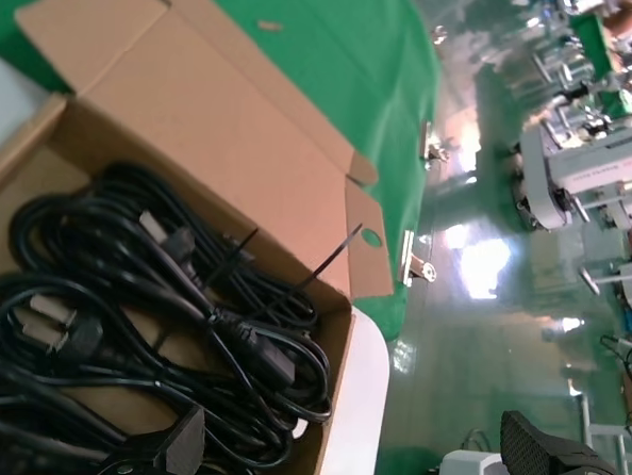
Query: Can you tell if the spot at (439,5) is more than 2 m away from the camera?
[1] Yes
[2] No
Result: [1] Yes
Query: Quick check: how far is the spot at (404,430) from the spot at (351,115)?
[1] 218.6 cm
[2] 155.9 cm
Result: [2] 155.9 cm
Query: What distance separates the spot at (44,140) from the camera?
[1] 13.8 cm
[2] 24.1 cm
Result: [2] 24.1 cm
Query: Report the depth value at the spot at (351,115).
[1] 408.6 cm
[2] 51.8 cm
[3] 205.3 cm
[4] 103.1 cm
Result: [2] 51.8 cm
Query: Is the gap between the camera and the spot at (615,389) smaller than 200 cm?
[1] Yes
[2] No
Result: [2] No
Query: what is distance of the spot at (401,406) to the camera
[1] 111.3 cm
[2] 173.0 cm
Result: [2] 173.0 cm
